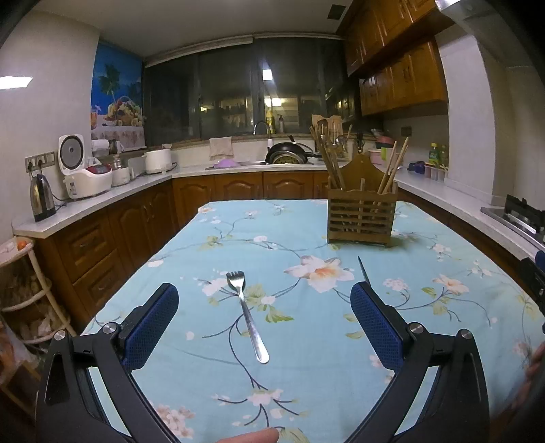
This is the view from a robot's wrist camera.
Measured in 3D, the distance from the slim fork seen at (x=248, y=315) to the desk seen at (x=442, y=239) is 0.50 m.
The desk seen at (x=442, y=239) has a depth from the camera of 0.38 m.
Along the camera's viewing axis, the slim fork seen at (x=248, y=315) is 0.25 m out.
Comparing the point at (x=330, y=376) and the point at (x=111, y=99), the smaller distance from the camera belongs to the point at (x=330, y=376).
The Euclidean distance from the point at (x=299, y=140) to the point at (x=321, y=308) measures 1.77 m.
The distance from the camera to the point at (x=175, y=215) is 1.57 m.
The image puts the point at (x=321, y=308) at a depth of 0.25 m.
